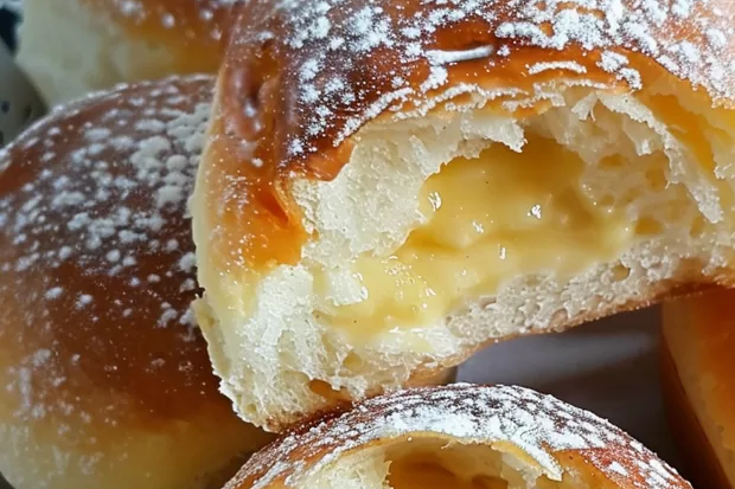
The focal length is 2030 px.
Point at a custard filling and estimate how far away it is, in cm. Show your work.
Pixel: (490, 235)
Endpoints: (352, 308), (585, 190)
Span in pixels = sqrt((585 - 352)^2 + (308 - 190)^2) = 261 px
True span ≈ 3.3 cm
Depth = focal length * true span / span in pixels = 2030 * 3.3 / 261 = 25.7 cm
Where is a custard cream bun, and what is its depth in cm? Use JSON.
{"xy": [490, 136], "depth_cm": 25.1}
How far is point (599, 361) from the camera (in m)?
0.304
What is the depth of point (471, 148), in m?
0.253
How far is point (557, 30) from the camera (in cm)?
24.6
